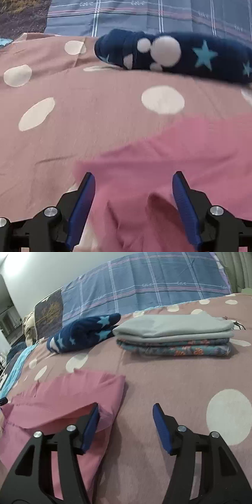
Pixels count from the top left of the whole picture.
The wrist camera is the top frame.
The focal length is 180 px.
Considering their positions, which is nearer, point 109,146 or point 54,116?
point 109,146

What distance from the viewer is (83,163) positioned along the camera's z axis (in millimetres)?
175

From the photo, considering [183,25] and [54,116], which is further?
[183,25]

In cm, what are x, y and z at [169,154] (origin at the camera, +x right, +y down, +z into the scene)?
(4.7, 3.1, 19.4)

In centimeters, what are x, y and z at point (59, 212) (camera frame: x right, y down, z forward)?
(-3.1, 3.9, 7.3)

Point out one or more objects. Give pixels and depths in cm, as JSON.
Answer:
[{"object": "navy star-patterned roll", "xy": [179, 55], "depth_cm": 33.3}, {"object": "polka-dot bedspread", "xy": [48, 144], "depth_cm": 20.8}, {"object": "pink garment", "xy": [226, 156], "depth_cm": 19.3}]

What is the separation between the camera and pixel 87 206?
0.310 ft

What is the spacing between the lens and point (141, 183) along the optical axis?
0.166 m

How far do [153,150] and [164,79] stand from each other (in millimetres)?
176

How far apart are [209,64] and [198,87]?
0.208 feet

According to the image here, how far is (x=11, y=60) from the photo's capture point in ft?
1.256

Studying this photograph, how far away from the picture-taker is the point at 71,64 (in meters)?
0.440

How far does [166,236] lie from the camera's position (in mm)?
115

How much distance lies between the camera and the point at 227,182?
168 millimetres

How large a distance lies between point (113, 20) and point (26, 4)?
47.2 cm

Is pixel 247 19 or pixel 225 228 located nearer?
pixel 225 228

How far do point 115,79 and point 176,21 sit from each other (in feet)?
2.202

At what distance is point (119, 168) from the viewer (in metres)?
0.176
